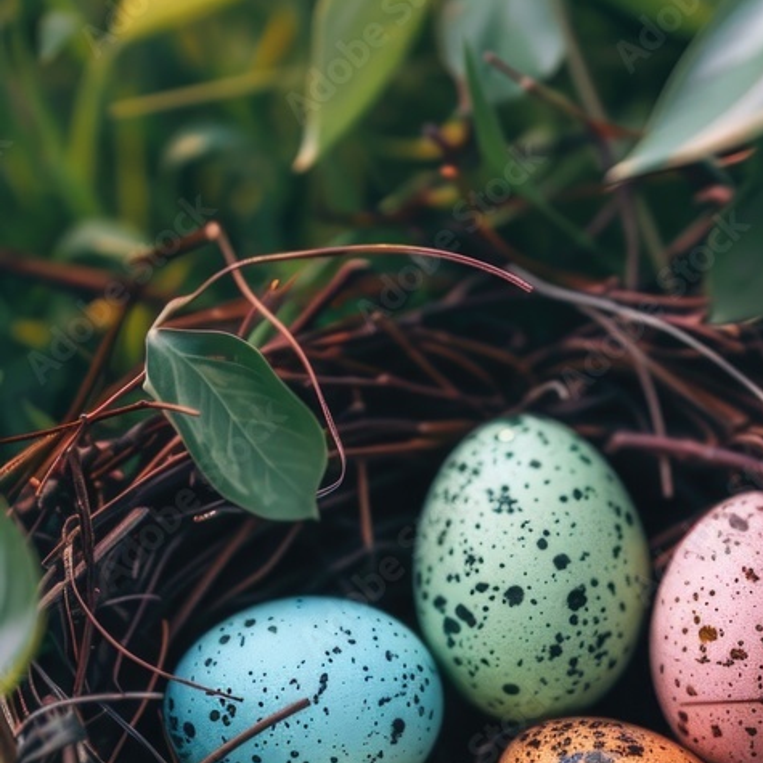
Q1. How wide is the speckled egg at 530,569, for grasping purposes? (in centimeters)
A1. approx. 3.2 centimeters

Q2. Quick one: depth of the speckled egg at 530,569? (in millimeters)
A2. approx. 227 millimeters

